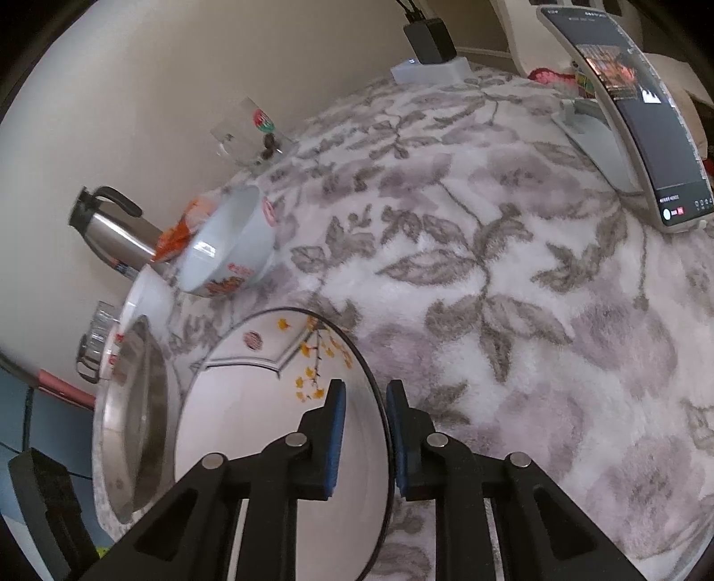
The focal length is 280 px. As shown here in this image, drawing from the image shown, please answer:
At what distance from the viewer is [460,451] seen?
6.9cm

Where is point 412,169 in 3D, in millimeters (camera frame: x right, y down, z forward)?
(41, -117, 196)

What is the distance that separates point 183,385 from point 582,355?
32.3 cm

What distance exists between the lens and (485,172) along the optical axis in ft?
0.522

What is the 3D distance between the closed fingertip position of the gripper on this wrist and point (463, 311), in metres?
0.063

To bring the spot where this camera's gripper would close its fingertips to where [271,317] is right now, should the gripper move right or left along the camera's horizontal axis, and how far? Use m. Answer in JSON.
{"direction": "left", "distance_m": 0.057}

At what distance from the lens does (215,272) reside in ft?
0.583

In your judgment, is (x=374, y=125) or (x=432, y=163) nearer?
(x=432, y=163)

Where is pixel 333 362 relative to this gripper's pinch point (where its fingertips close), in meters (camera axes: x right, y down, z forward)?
(-0.016, -0.012, 0.012)

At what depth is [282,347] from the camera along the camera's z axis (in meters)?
0.168

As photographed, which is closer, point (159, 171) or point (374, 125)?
point (374, 125)

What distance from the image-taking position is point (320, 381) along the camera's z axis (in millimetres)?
149

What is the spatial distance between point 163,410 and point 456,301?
23.3 cm

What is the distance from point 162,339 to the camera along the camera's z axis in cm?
31.8

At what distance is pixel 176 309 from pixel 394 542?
38.1cm

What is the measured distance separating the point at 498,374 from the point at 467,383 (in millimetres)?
15

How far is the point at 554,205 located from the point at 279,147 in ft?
1.256

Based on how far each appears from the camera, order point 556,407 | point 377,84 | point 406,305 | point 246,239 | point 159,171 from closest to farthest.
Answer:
point 556,407 → point 406,305 → point 246,239 → point 377,84 → point 159,171

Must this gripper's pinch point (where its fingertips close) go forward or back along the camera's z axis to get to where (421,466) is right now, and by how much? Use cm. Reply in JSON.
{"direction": "back", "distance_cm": 5.9}

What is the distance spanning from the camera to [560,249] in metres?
0.115

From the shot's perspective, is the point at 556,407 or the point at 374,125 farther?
the point at 374,125

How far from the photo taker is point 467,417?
0.359ft

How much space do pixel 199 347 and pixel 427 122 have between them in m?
0.324

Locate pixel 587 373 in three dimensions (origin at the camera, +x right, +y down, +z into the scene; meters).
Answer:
(0.099, 0.026, 0.088)

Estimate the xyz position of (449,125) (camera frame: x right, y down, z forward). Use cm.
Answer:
(8.1, -17.5, 20.2)

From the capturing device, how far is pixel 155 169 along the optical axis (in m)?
0.412

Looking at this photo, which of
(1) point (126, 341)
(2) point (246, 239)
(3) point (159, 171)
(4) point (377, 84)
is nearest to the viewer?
(2) point (246, 239)
